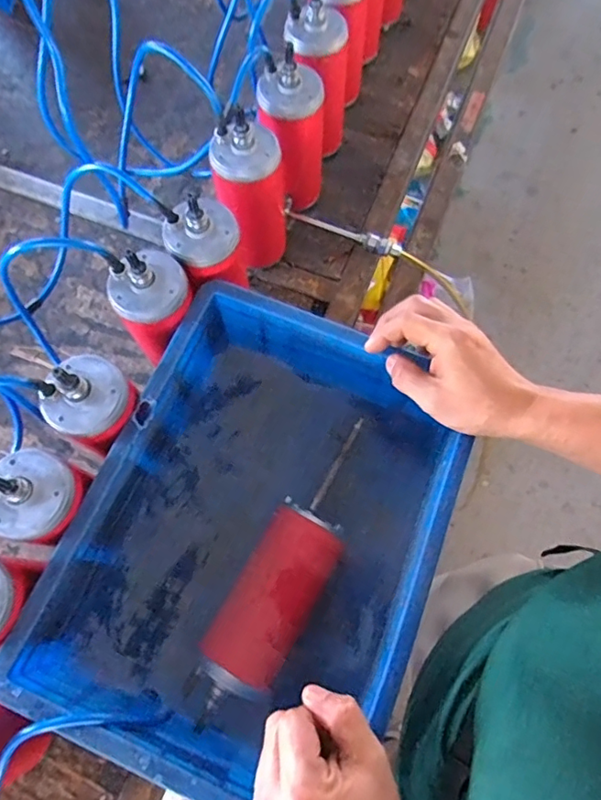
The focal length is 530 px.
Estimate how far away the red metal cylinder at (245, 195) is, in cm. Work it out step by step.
Endpoints: (237, 107), (268, 267)
Real size ≈ 19.4 cm
Apparent size = √((268 − 237)² + (267 − 107)²) = 163 px
Distance from the camera = focal length × real size / apparent size = 530 × 19.4 / 163 = 63.1 cm
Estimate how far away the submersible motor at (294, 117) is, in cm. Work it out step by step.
Endpoints: (292, 47), (292, 206)
Real size ≈ 19.7 cm
Apparent size = 206 − 47 = 159 px
Distance from the camera = focal length × real size / apparent size = 530 × 19.7 / 159 = 65.7 cm
